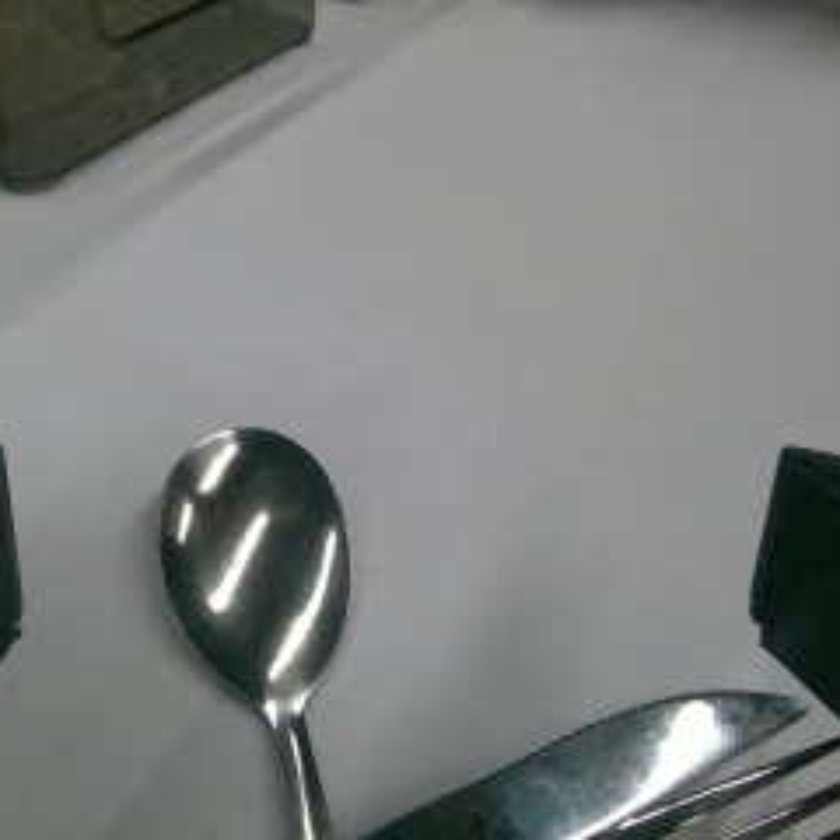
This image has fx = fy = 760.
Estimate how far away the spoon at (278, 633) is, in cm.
13.7
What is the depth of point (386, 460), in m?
0.169
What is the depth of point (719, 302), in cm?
21.7
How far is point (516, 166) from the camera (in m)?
0.253
